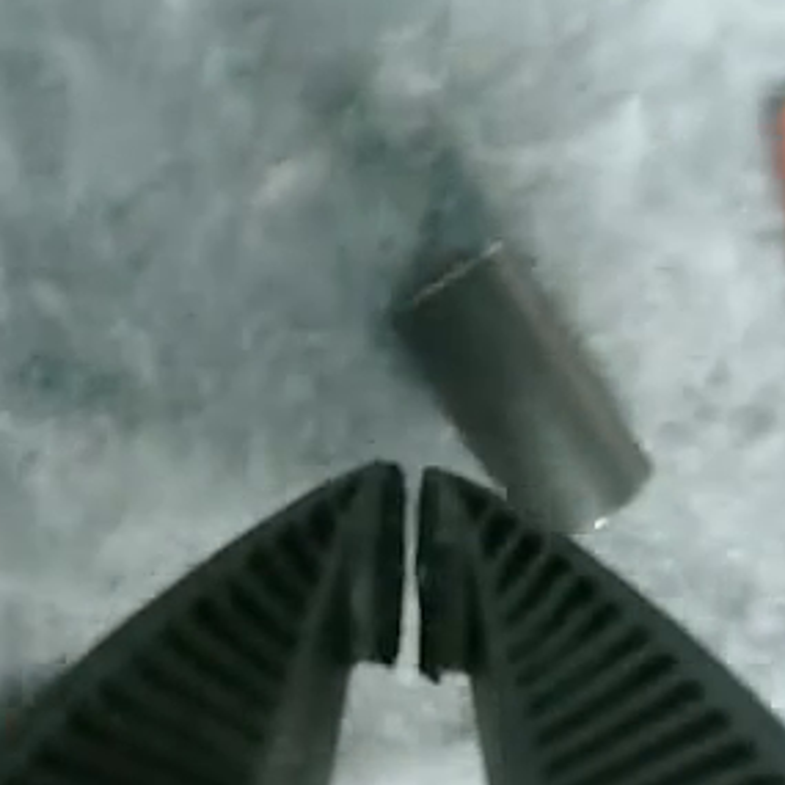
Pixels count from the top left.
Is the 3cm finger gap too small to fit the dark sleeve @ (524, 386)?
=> nope
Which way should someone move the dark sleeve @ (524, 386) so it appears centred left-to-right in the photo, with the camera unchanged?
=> left
